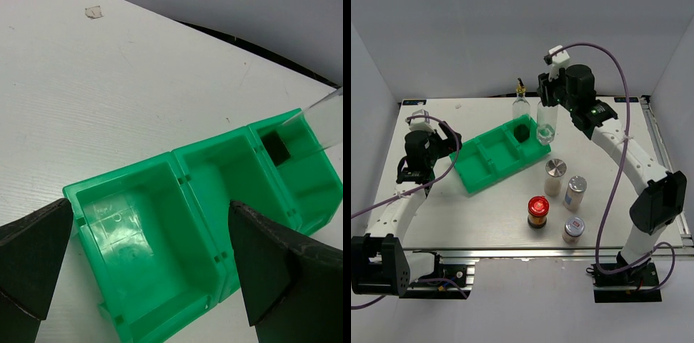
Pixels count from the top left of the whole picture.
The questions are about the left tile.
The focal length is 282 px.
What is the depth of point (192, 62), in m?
0.471
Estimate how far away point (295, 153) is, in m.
0.384
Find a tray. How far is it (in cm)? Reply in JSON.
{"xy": [122, 179], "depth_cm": 28.6}
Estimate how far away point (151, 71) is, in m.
0.432
